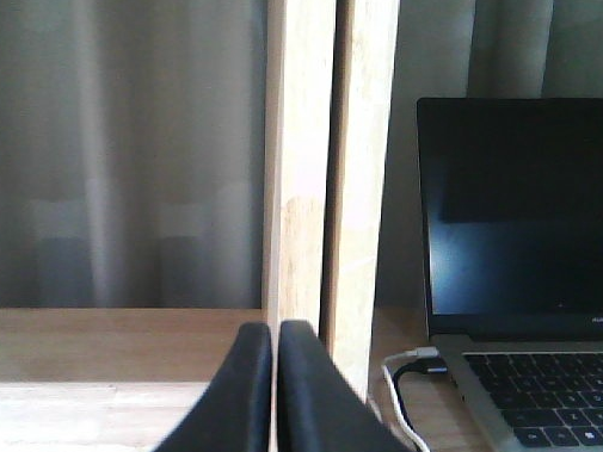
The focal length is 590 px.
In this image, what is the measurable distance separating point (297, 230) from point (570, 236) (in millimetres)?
369

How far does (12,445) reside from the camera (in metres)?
0.369

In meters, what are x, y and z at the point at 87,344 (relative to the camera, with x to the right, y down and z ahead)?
(-0.178, 0.098, 0.488)

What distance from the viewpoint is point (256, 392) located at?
0.292ft

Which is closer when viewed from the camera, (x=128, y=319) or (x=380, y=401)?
(x=380, y=401)

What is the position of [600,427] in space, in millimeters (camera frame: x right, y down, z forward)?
(200, 136, 413)

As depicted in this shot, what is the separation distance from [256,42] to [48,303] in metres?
0.355

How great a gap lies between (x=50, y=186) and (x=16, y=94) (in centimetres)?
9.6

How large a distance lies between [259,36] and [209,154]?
12.8 cm

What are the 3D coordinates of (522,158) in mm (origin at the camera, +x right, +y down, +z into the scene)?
(196, -61, 536)

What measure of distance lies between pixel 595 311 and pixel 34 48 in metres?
0.569

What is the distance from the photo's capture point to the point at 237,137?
23.72 inches

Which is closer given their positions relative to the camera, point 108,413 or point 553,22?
point 108,413

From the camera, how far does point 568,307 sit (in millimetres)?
530

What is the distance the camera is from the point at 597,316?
0.532 metres

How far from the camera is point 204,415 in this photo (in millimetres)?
82

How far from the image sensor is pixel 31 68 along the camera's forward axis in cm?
56.3

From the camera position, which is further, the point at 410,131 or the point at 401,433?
the point at 410,131

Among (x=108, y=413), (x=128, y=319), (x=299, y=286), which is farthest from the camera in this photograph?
(x=128, y=319)

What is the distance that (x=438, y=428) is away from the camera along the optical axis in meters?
0.422

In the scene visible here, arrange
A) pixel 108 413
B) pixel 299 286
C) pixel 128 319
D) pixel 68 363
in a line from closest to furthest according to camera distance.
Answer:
pixel 299 286
pixel 108 413
pixel 68 363
pixel 128 319

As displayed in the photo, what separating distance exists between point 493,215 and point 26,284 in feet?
1.572

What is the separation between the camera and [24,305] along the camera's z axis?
0.634 metres
